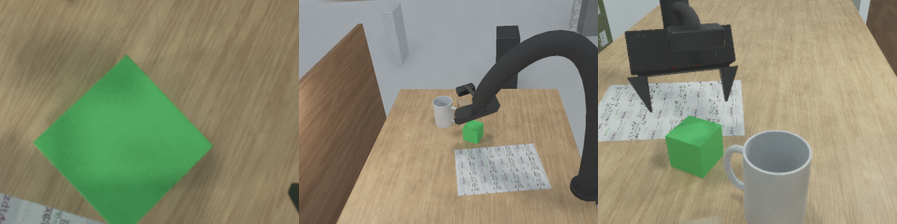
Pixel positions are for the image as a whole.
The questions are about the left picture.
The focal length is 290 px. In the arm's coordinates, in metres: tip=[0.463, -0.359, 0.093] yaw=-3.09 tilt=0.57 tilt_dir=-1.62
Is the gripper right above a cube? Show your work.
Cube: at (123, 145)
Going straight down, the gripper lands at: (123, 163)
Error right in the image ~ -0.001 m
Error up in the image ~ 0.008 m
Image right, in the arm's axes = (cos(yaw), sin(yaw)) = (cos(-3.09), sin(-3.09)) = (-0.999, -0.052)
Image up, in the arm's axes = (-sin(yaw), cos(yaw)) = (0.052, -0.999)
Move = error right * image right + error up * image up = -0.001 * (-0.999, -0.052) + 0.008 * (0.052, -0.999) = (0.001, -0.008) m
New position = tip + move = (0.463, -0.359) + (0.001, -0.008) = (0.464, -0.367) m
Distance to move = sqrt(0.001**2 + (-0.008)**2) = 0.008 m
Lined up (within 0.02 m)? 0.008 < 0.02, so yes
